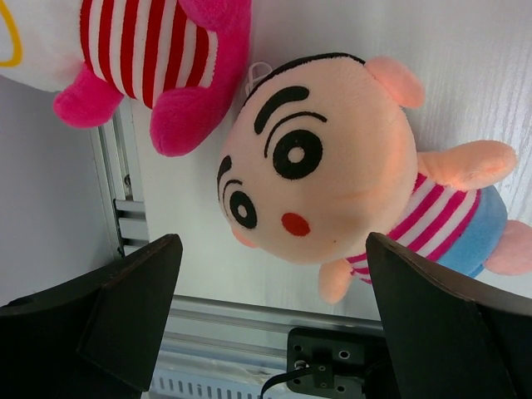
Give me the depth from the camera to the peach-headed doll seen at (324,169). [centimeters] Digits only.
13.8
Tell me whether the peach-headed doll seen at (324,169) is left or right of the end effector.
right
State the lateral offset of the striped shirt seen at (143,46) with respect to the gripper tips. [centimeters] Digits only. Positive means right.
-7.0
